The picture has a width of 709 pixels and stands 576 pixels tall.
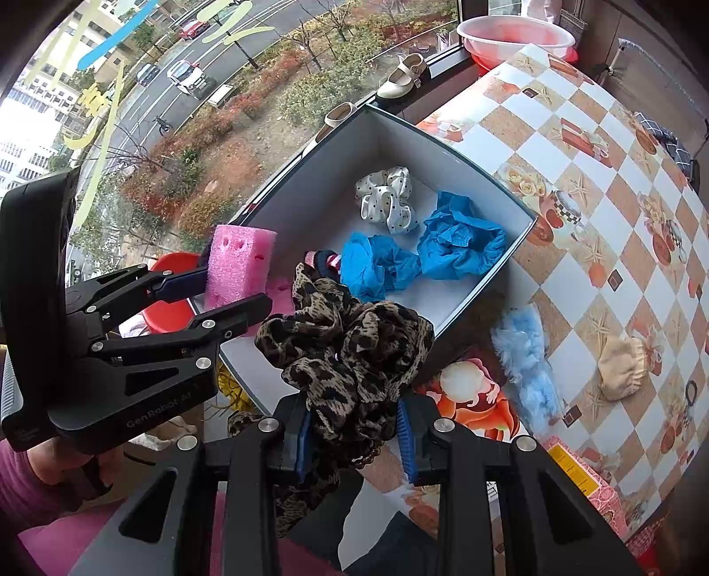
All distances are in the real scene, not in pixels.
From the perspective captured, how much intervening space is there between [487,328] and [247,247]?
24.7 cm

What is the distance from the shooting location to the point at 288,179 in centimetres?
24.4

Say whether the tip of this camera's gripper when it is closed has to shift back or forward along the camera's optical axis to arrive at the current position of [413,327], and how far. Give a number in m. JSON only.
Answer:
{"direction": "back", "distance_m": 0.021}

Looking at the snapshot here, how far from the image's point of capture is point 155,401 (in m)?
0.080

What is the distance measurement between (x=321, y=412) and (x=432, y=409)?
0.039 meters

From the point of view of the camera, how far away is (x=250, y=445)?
65mm

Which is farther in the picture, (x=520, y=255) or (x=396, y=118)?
(x=520, y=255)

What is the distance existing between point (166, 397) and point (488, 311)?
0.291 m

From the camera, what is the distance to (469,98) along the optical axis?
29.7cm

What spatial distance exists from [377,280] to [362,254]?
29 mm

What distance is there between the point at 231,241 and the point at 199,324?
6.2 centimetres

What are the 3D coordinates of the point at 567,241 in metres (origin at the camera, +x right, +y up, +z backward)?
(0.253, 0.074, -0.252)

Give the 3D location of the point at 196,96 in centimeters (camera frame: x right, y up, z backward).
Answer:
(-203.6, 262.0, -226.0)

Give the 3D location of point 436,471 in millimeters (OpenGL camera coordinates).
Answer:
(21, -46, -62)

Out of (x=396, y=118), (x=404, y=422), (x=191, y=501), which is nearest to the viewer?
(x=191, y=501)

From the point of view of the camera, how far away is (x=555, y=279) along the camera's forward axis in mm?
254

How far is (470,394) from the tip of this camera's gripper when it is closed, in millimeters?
133

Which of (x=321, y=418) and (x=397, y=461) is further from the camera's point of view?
(x=397, y=461)

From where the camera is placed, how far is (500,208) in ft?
0.711

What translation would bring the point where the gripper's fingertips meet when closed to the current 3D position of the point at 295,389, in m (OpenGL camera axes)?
(-0.071, -0.061, -0.164)

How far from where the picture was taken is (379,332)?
100 millimetres

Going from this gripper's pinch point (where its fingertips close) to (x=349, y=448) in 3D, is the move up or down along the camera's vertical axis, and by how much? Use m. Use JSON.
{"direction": "down", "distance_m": 0.020}

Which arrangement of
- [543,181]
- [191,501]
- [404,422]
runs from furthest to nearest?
[543,181] > [404,422] > [191,501]

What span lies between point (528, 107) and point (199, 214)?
235.3cm

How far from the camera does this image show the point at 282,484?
63mm

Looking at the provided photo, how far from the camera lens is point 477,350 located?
0.738ft
